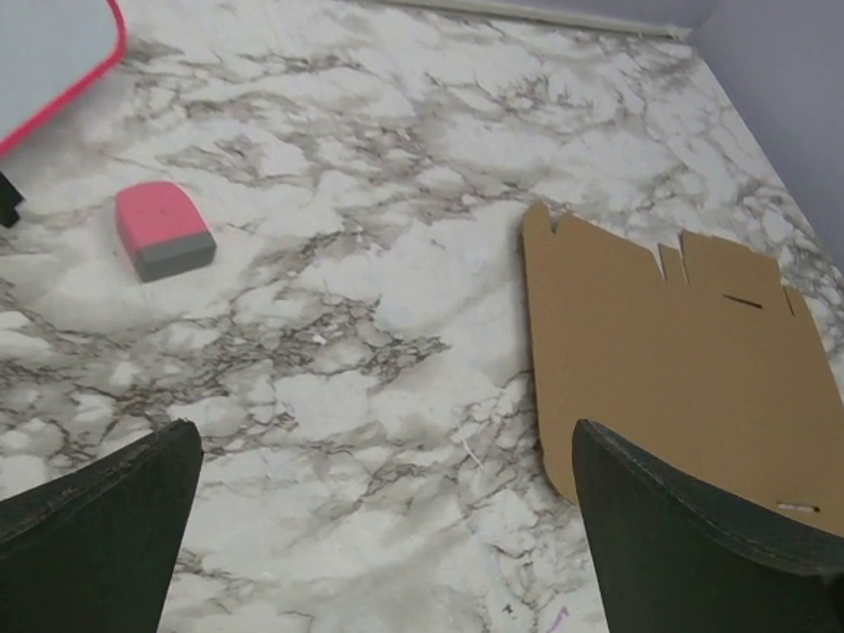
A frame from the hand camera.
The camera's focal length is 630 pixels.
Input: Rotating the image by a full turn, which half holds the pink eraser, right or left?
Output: left
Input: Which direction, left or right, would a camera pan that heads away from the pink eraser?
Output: right
